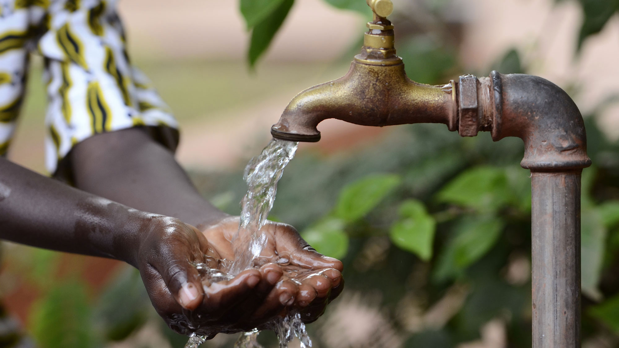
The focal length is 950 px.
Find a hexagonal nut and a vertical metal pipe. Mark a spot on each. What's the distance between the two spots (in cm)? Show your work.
Hexagonal nut: at (468, 106), depth: about 42.4 cm
Vertical metal pipe: at (556, 259), depth: about 42.3 cm
Gap in the image plane: about 7.8 cm
Depth gap = 42.4 - 42.3 = 0.1 cm
Total distance = sqrt(gap in the image plane^2 + depth gap^2) = sqrt(7.8^2 + 0.1^2) = 7.8 cm
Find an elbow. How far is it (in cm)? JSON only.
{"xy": [538, 122], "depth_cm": 42.1}
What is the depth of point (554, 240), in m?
0.422
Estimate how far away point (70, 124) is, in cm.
54.4
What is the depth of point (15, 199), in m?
0.465
